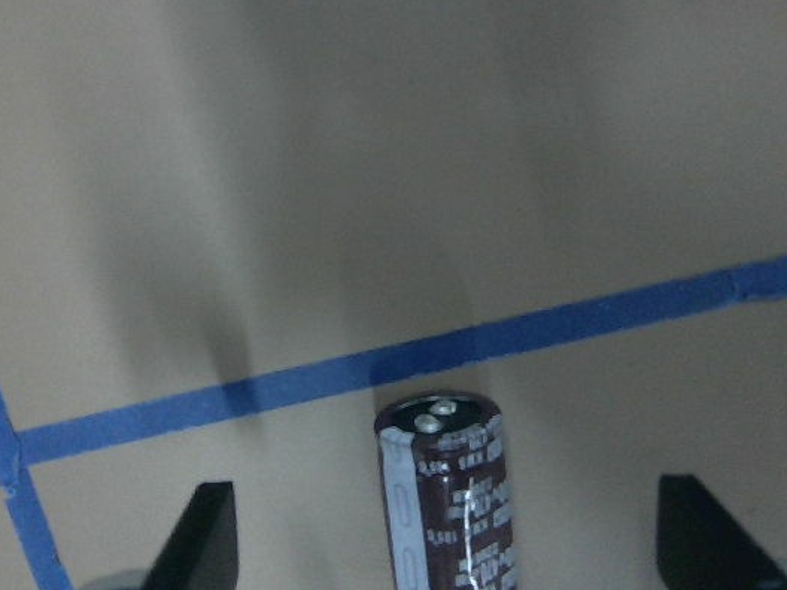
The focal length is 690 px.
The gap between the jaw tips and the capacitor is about 9 millimeters.
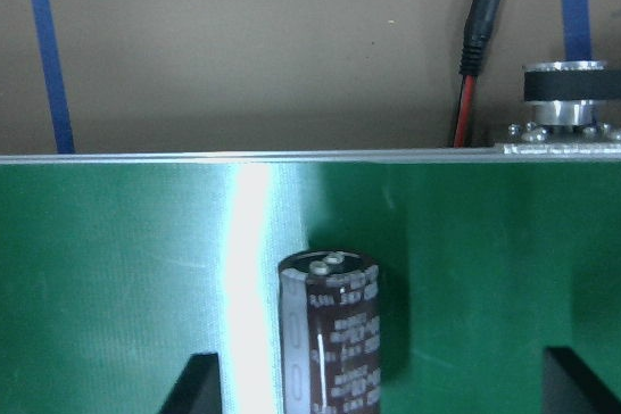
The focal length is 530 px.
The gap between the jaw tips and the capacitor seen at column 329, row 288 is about 30 millimeters.
